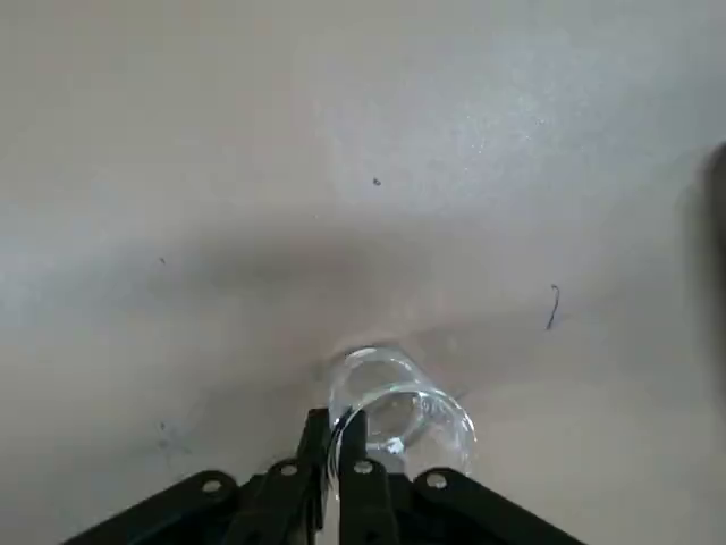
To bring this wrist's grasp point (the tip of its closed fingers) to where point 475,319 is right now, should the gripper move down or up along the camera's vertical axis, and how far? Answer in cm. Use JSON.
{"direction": "up", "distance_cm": 3.4}

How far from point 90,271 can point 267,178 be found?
93 millimetres

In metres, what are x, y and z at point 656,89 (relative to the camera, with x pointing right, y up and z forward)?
(0.121, 0.077, 0.181)

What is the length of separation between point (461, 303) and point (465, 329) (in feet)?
0.041

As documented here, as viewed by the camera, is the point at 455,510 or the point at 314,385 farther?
the point at 314,385

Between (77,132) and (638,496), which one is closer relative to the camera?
(77,132)

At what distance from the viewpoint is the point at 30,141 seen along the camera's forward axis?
0.191m

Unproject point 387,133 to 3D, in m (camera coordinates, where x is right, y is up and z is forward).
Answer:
(0.010, 0.060, 0.187)

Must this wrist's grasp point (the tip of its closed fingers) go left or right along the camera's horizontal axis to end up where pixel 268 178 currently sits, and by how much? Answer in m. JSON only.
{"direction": "left", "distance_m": 0.033}

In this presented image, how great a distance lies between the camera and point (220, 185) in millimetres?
192

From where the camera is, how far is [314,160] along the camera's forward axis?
0.189 metres

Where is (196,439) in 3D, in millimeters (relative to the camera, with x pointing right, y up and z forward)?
(-81, -80, 211)

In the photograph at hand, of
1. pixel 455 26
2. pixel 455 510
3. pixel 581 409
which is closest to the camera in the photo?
pixel 455 510

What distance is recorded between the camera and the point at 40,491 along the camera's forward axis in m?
0.218

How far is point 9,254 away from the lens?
19.9cm

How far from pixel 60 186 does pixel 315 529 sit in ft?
0.590

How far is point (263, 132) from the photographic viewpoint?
188 mm

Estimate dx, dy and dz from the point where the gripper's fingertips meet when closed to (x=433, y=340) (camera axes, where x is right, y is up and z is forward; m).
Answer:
(0.040, 0.025, 0.045)

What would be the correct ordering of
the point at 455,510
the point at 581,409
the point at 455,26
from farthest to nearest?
the point at 581,409 > the point at 455,26 > the point at 455,510

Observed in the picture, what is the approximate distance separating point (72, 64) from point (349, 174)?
12.7 centimetres

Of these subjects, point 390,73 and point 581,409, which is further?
point 581,409

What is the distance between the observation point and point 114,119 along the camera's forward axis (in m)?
0.188

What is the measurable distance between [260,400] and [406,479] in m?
0.113

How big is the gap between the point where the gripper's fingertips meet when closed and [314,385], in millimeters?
52

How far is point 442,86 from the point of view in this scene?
18.3cm

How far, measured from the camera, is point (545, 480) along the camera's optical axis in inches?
8.26

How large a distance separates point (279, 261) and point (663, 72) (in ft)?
0.590
